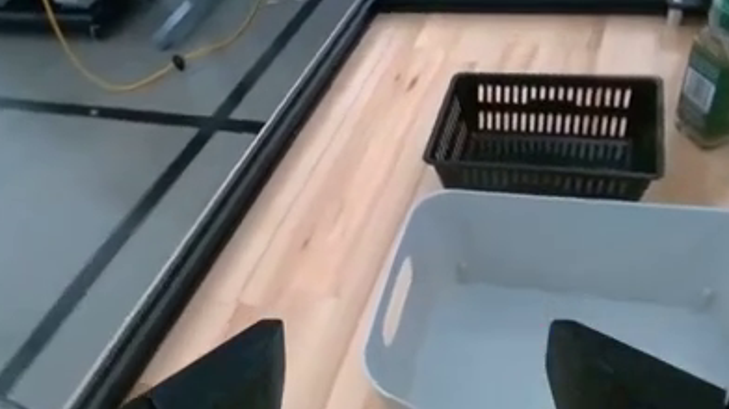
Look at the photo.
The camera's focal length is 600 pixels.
The estimated depth of pixel (289,23) from the camera is 8 ft.
A straight line from pixel (726,28) to pixel (75,248) would be 6 ft long.
The camera's distance to pixel (121,119) comes out to 7 ft.
Pixel (86,218) sits 6 ft from the camera.
The actual distance between pixel (121,119) and pixel (289,23) is close to 3 ft.
Pixel (674,10) and pixel (192,171) are 5 ft apart.
As far as I can tell, pixel (75,248) is 6 ft from the camera.
The depth of pixel (192,171) is 6 ft.
